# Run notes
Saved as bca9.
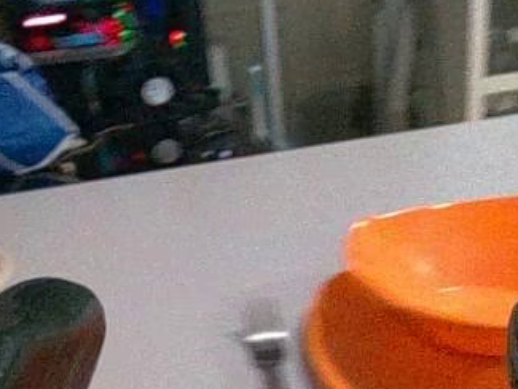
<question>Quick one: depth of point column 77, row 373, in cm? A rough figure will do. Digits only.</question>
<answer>9</answer>
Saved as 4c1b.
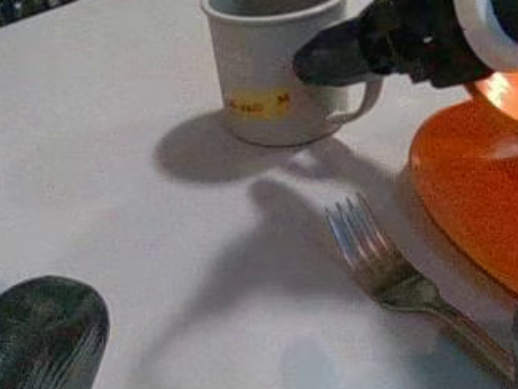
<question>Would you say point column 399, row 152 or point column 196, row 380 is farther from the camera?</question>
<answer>point column 399, row 152</answer>
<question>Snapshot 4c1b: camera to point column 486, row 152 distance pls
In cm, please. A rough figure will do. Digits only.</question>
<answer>31</answer>
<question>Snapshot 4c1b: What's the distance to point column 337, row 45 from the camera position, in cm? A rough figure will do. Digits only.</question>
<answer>31</answer>
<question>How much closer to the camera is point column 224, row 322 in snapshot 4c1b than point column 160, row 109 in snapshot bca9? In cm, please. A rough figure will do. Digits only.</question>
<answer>89</answer>
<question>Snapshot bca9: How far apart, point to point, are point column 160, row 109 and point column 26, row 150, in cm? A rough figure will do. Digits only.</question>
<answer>28</answer>
